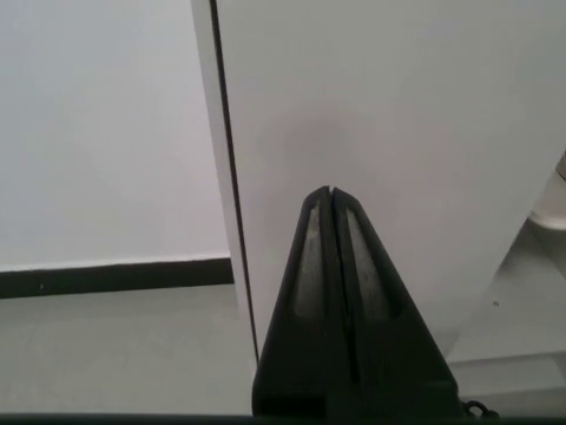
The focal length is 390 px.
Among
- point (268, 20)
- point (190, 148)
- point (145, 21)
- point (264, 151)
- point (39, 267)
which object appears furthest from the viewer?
point (39, 267)

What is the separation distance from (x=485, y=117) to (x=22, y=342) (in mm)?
768

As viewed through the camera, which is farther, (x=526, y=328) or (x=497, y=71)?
(x=526, y=328)

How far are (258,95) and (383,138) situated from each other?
0.271ft

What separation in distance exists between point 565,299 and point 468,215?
1.304 ft

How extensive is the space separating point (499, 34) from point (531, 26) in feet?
0.057

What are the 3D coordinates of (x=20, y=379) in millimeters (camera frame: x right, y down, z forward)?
(-416, 265, 630)

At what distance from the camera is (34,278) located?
0.701 meters

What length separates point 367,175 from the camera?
257 millimetres

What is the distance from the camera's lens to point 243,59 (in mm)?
198

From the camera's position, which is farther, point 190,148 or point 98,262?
point 98,262

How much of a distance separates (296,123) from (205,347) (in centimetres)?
53.3

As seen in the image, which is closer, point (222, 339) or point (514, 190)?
point (514, 190)

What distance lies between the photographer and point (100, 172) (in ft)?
1.883

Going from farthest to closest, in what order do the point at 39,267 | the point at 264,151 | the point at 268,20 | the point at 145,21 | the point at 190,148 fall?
the point at 39,267
the point at 190,148
the point at 145,21
the point at 264,151
the point at 268,20

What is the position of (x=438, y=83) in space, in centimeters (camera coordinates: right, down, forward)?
(8.9, -7.4, 22.0)

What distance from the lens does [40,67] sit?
473 millimetres

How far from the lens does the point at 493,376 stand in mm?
589

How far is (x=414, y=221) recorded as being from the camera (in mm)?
292

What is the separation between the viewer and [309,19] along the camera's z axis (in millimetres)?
191

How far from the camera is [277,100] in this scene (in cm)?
21.6

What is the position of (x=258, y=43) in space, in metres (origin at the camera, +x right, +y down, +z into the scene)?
(-0.012, -0.084, 0.194)

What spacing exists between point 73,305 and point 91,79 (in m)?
0.434
